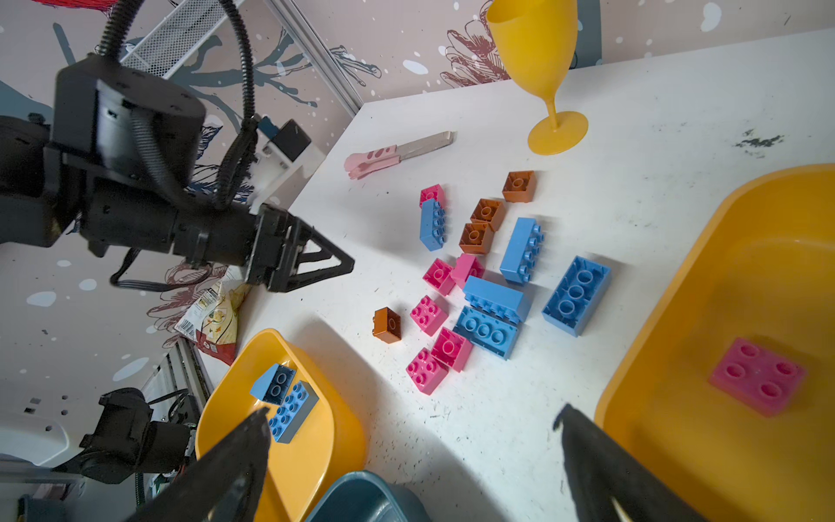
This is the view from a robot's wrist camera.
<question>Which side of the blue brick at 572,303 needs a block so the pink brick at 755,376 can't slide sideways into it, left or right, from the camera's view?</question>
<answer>Right</answer>
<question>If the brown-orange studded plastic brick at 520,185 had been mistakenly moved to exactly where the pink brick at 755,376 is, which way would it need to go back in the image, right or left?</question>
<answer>Left</answer>
